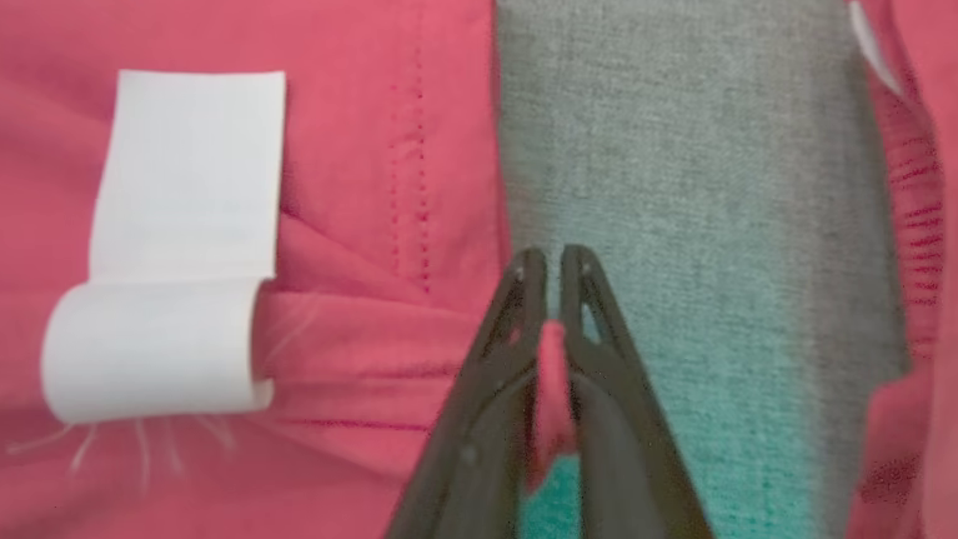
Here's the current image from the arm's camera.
**Question:** Before I do anything, I need to know how wide the white label is. Roughly is fine.
**Answer:** Around 1 inch.

**Question:** i need the depth for the white label
Roughly is fine.
**Answer:** Around 4 inches.

